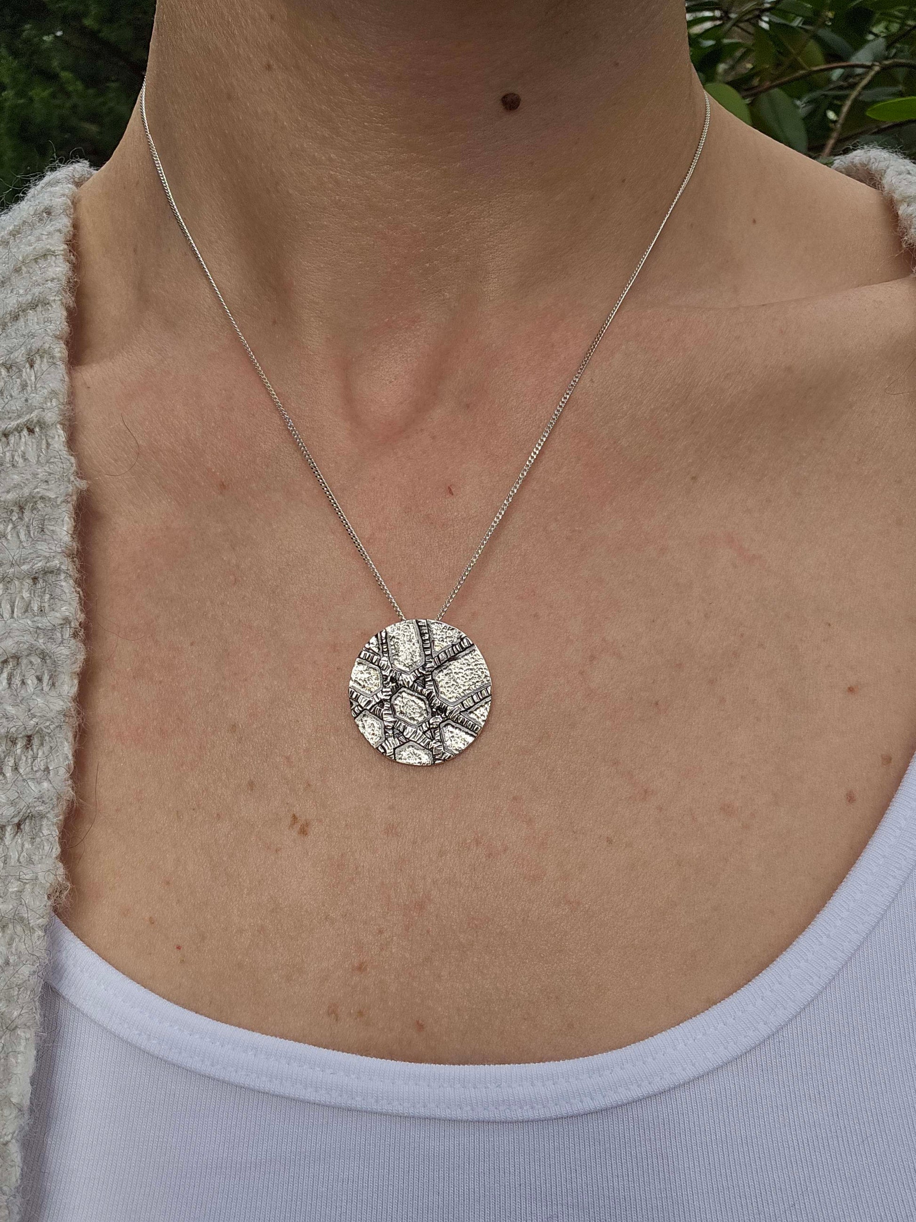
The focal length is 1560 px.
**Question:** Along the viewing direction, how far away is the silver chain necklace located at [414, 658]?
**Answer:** I'd estimate 33.3 cm.

